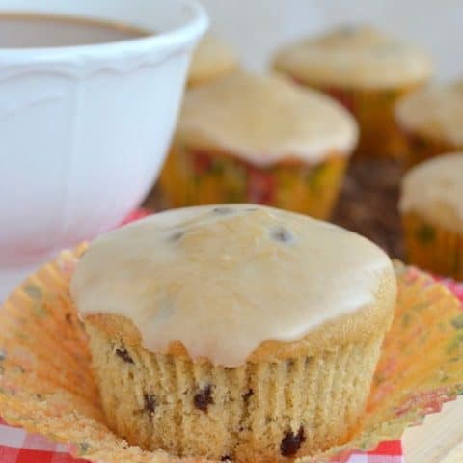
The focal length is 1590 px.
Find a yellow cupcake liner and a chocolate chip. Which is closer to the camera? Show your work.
Yellow cupcake liner: at (251, 181), depth ≈ 57.1 cm
Chocolate chip: at (291, 443), depth ≈ 36.5 cm
Comparison: 36.5 < 57.1
Answer: chocolate chip
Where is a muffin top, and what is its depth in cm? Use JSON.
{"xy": [235, 283], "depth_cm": 35.6}
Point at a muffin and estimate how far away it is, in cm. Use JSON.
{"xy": [258, 147], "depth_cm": 55.9}
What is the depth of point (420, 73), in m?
0.687
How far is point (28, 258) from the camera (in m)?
0.437
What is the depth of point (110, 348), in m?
0.367
